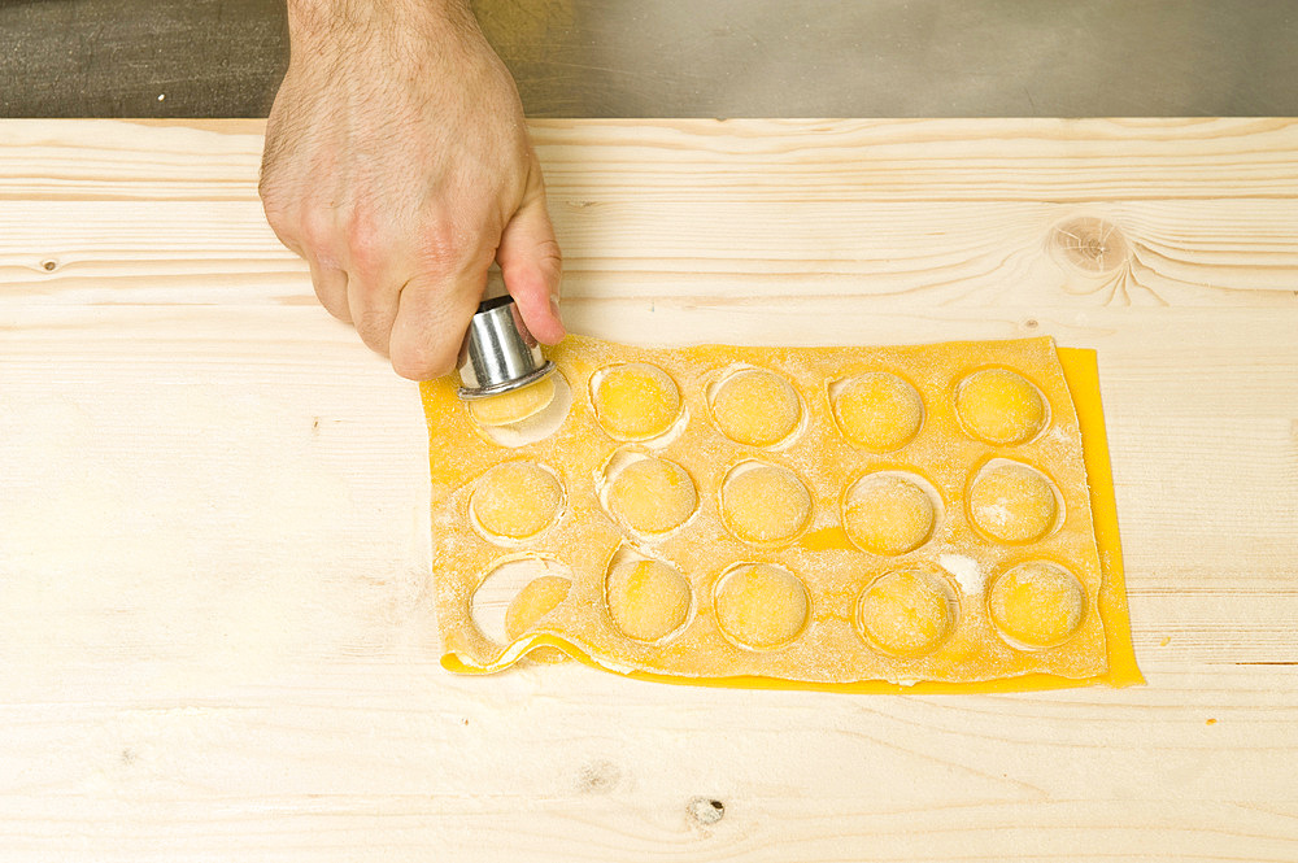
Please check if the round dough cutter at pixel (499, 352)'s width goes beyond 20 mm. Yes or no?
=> Yes
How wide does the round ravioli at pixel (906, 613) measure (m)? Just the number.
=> 0.039
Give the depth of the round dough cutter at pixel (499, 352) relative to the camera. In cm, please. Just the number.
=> 51.8
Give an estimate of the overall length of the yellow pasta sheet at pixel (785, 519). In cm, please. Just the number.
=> 28.5
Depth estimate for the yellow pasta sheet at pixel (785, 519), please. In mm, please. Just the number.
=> 538
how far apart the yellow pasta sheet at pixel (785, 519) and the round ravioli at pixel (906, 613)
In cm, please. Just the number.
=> 6.2
